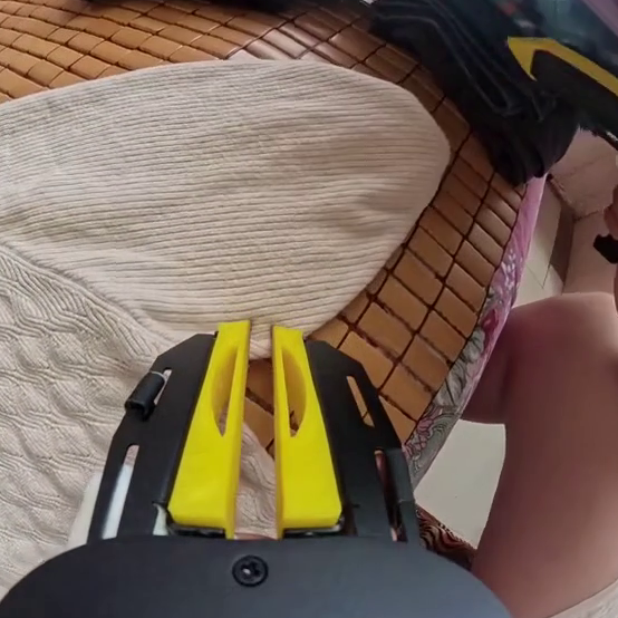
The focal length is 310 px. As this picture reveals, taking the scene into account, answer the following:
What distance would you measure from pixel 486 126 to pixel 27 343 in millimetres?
421

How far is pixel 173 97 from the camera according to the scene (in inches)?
7.48

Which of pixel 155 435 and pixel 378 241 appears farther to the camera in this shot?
pixel 378 241

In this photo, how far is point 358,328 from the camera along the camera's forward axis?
21.3 cm

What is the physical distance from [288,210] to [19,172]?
0.648ft

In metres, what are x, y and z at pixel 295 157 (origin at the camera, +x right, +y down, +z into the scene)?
(-0.008, -0.105, 0.205)

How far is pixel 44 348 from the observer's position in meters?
0.14

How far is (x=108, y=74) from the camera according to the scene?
0.620 ft

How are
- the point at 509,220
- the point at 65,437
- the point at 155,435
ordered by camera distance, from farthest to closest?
1. the point at 509,220
2. the point at 65,437
3. the point at 155,435

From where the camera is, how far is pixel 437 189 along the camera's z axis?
251mm

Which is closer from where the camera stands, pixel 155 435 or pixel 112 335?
pixel 155 435

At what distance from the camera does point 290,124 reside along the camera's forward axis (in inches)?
8.23

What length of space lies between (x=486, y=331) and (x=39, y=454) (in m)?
0.35

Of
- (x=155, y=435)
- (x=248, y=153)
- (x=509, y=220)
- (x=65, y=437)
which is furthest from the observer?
(x=509, y=220)

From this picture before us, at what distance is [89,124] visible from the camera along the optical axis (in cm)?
17.0

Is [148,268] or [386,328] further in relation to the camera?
[386,328]

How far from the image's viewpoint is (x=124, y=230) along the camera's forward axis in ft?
0.55

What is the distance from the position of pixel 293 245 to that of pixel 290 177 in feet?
0.16

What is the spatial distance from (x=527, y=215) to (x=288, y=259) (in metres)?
0.28

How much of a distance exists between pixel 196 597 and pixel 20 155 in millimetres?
276

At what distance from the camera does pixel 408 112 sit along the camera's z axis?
0.23 m

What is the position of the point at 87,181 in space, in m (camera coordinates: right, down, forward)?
(-0.142, -0.087, 0.163)

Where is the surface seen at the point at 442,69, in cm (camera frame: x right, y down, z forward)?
(14.2, -23.9, 25.1)
